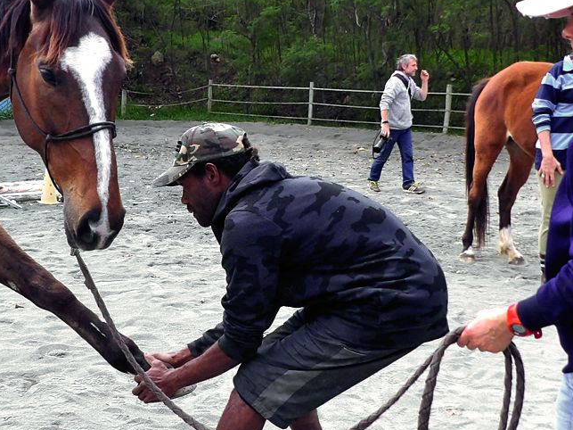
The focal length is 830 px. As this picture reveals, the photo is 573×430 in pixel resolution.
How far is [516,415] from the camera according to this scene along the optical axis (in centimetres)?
221

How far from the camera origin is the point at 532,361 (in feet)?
15.9

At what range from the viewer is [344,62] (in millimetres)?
23431

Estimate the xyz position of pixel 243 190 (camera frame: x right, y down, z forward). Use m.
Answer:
(-0.14, -0.07, 2.55)

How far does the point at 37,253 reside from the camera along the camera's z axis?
22.1 feet

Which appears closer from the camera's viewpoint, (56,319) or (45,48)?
(45,48)

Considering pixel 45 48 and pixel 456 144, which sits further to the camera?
pixel 456 144

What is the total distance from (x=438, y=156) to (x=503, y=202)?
8095mm

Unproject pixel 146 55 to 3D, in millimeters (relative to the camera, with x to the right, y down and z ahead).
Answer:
(-4369, -4928, 25539)

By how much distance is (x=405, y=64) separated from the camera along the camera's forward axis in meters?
11.1

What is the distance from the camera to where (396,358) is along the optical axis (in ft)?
8.62

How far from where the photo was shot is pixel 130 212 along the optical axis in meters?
8.90

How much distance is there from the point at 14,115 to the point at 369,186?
8.64 meters

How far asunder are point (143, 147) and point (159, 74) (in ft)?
33.7

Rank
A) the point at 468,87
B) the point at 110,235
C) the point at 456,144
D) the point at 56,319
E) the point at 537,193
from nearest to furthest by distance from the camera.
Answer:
the point at 110,235, the point at 56,319, the point at 537,193, the point at 456,144, the point at 468,87

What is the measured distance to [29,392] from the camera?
3.98 meters

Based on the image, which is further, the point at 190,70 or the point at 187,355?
the point at 190,70

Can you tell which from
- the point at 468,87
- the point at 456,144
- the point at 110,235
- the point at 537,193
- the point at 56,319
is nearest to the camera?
the point at 110,235

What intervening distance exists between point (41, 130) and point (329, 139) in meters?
15.6

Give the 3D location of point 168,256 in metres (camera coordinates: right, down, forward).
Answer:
(-1.01, 0.36, 6.98)

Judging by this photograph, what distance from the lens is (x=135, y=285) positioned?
19.7 feet

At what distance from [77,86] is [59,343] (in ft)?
8.25

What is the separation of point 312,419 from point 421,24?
67.7ft
